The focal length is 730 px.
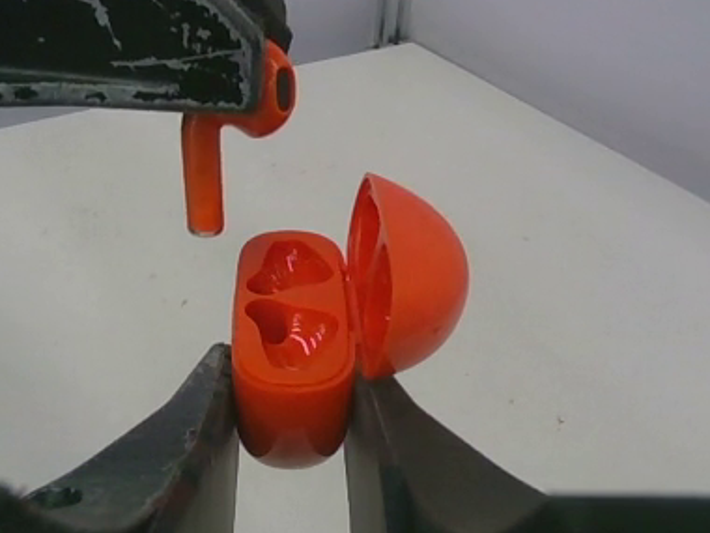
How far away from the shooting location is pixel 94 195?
0.546 metres

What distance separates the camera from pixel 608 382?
0.439m

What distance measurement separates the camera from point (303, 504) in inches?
13.83

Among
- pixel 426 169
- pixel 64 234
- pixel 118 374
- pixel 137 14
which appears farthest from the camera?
pixel 426 169

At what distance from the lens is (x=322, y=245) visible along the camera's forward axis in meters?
0.136

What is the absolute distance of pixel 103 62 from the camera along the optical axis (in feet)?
0.335

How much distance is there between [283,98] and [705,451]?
37.5 centimetres

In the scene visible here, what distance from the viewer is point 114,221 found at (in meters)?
0.521

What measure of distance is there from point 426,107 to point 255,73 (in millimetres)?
627

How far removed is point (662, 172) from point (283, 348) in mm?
627

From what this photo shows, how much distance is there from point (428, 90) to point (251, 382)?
2.190ft

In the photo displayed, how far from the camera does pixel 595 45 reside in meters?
0.685

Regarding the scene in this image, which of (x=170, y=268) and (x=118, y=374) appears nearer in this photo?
(x=118, y=374)

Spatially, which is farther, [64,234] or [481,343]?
[64,234]

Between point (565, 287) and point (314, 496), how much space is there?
0.245 metres

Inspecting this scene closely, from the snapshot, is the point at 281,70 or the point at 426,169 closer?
the point at 281,70

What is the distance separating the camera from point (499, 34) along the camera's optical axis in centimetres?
77.3

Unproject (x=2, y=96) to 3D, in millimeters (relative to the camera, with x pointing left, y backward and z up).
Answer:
(50, -100, 24)

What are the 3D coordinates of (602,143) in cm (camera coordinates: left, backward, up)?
(-23.5, -71.1, 11.7)

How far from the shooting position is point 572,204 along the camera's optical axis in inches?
23.45

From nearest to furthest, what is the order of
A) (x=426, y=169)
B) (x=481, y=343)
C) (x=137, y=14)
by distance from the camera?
(x=137, y=14) < (x=481, y=343) < (x=426, y=169)

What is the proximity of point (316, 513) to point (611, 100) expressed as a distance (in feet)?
1.658

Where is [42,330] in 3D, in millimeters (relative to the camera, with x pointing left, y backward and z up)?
(190, -427, -39)
